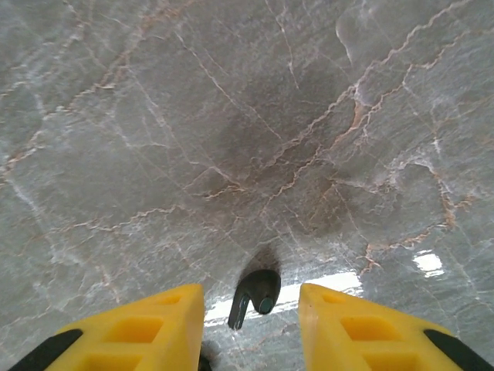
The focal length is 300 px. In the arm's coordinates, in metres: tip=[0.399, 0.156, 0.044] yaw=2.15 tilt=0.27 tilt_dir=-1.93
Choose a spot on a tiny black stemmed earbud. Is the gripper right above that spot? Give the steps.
Tiny black stemmed earbud: pixel (259, 287)
Going straight down, the gripper lands at: (261, 258)
Offset right in the picture ≈ 0.000 m
Offset up in the picture ≈ -0.009 m
Picture right, in the arm's axes = (cos(yaw), sin(yaw)) = (cos(2.15), sin(2.15)) = (-0.547, 0.837)
Picture up, in the arm's axes = (-sin(yaw), cos(yaw)) = (-0.837, -0.547)
Move = offset right * picture right + offset up * picture up = 0.000 * (-0.547, 0.837) + (-0.009) * (-0.837, -0.547) = (0.008, 0.005) m
Target = tip + move = (0.399, 0.156) + (0.008, 0.005) = (0.407, 0.161) m
Distance to move = sqrt(0.008^2 + 0.005^2) = 0.009 m
Lined up (within 0.02 m)? 0.009 < 0.02, so yes
